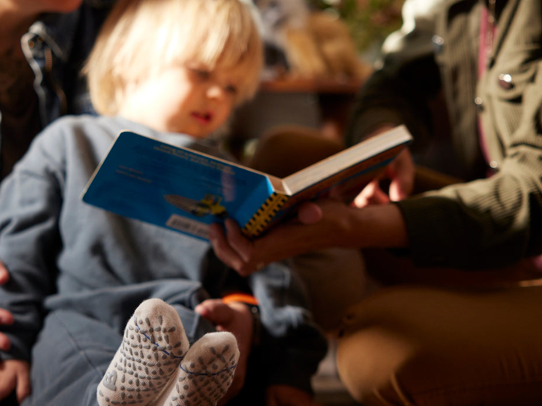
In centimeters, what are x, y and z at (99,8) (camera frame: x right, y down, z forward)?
(-32, -36, 124)

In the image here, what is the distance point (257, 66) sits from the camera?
1.13 m

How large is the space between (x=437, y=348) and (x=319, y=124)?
184 cm

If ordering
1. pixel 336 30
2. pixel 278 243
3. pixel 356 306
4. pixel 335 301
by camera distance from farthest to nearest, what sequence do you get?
pixel 336 30 → pixel 335 301 → pixel 356 306 → pixel 278 243

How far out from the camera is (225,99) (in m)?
1.05

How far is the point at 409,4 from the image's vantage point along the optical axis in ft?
4.57

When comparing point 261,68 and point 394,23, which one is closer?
point 261,68

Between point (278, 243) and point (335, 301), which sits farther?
point (335, 301)

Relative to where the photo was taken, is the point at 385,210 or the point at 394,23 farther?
the point at 394,23

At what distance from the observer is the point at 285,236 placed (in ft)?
2.76

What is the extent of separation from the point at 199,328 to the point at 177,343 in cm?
19

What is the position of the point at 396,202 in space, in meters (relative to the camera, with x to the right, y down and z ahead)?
(0.17, 0.00, 0.93)

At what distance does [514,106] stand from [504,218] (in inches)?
8.8

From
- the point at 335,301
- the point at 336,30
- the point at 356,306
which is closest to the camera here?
the point at 356,306

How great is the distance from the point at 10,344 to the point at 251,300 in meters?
0.33

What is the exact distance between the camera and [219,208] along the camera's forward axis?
2.68 ft

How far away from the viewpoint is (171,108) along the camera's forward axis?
3.27 feet

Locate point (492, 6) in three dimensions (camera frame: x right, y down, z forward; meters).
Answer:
(0.34, -0.31, 1.08)

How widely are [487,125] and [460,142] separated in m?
0.13

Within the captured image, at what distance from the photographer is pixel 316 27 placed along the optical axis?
2556mm

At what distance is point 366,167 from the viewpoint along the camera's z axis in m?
0.84

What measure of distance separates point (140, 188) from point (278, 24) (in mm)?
1889

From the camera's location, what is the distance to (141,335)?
2.05 feet
